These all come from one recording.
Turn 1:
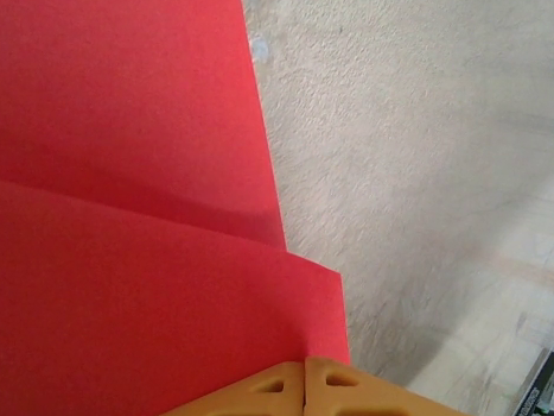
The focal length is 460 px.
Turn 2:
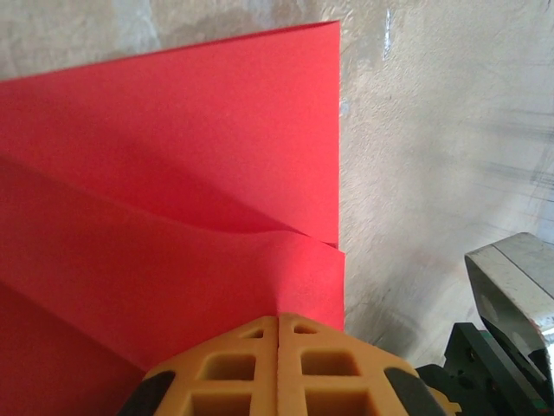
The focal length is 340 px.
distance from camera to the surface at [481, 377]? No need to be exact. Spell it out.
one hundred forty-four millimetres
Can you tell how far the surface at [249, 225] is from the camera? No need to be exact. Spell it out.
seventy-seven millimetres
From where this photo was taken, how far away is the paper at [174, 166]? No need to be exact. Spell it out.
sixty millimetres
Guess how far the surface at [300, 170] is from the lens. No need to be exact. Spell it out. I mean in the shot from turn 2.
eighty-two millimetres
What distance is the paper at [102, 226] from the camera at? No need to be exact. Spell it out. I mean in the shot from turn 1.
sixty-two millimetres
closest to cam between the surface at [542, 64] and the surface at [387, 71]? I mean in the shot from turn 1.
the surface at [387, 71]
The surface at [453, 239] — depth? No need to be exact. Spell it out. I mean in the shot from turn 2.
two hundred one millimetres
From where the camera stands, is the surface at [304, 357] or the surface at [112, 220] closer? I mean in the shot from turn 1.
the surface at [112, 220]
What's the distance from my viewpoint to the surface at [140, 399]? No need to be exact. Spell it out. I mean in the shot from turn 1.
sixty-nine millimetres
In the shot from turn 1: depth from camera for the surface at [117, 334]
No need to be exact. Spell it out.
sixty-five millimetres
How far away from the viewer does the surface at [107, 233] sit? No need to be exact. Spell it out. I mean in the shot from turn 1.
sixty-three millimetres
